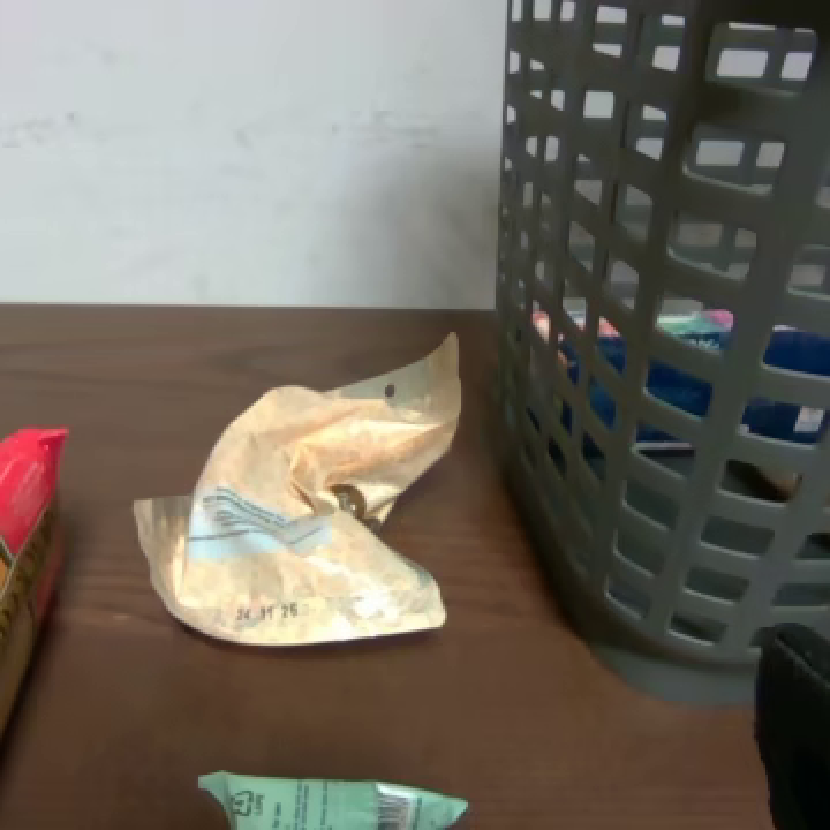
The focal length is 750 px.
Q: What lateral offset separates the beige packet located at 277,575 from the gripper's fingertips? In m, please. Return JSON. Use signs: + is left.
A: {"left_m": 0.023}
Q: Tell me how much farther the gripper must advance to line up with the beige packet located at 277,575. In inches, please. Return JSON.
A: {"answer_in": 6.7}
